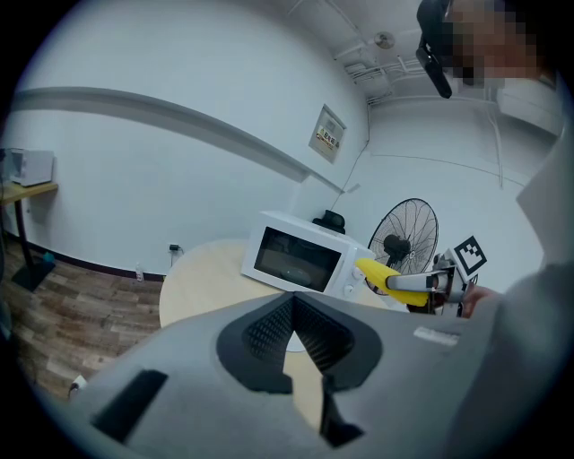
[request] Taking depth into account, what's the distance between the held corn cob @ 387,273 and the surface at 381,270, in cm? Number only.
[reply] 1.3
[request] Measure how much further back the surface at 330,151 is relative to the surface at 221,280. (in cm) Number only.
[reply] 101.9
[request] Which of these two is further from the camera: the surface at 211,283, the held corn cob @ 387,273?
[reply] surface at 211,283
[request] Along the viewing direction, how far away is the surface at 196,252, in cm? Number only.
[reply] 51.3
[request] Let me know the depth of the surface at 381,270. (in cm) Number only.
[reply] 22.9
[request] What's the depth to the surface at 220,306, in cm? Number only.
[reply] 31.7
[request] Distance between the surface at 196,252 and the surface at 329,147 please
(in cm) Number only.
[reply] 163.1
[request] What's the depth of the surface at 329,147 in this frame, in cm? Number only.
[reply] 141.4
